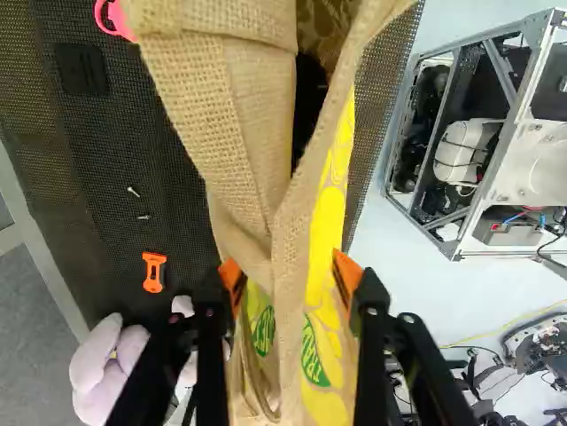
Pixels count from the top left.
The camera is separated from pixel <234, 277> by 15.1 cm.
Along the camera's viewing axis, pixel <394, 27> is 28.1 cm out.
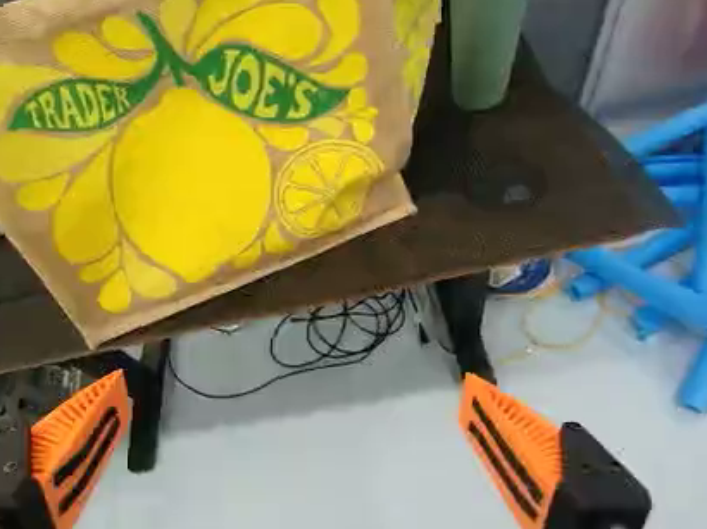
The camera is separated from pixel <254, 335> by 117.9 cm.
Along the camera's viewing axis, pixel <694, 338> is 103.0 cm out.
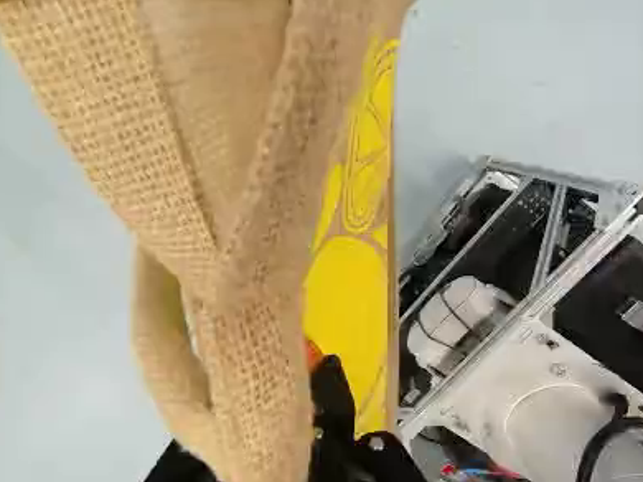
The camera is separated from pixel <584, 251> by 47.8 cm.
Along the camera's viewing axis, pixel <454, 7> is 87.2 cm out.
